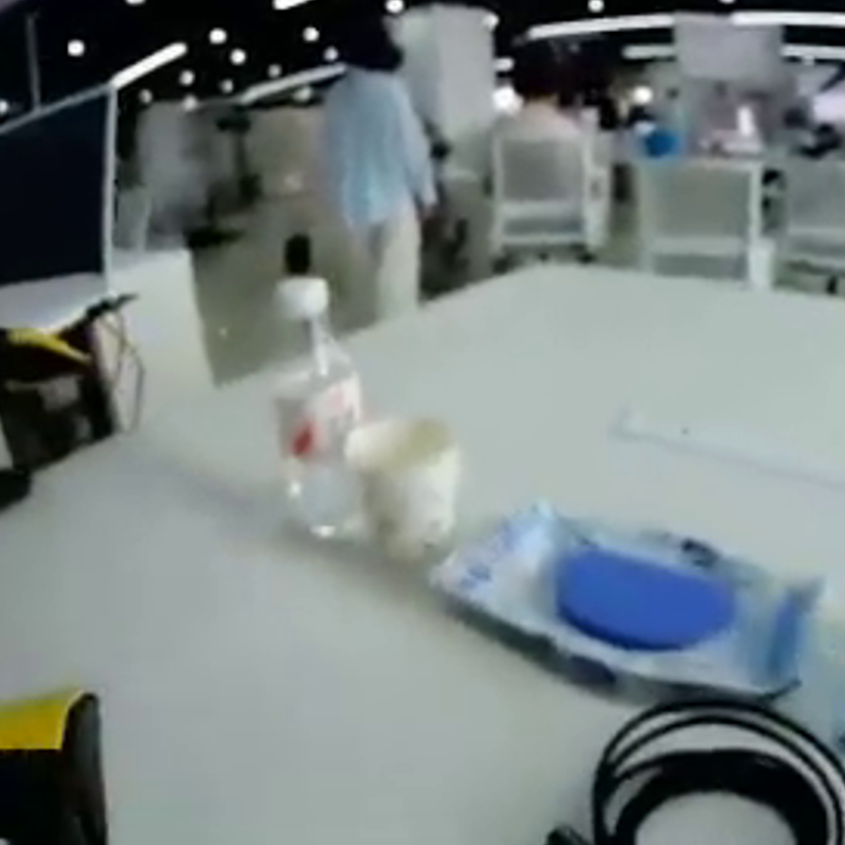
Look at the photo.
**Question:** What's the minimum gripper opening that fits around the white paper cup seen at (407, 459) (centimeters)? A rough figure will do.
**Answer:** Approx. 6 cm

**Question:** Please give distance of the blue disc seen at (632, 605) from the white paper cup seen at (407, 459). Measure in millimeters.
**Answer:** Approx. 160 mm

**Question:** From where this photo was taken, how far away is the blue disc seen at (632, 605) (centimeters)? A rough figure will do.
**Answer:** Approx. 34 cm

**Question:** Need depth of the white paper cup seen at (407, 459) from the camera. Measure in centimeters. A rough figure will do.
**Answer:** Approx. 40 cm

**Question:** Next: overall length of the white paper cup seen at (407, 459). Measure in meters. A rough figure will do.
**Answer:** Approx. 0.09 m

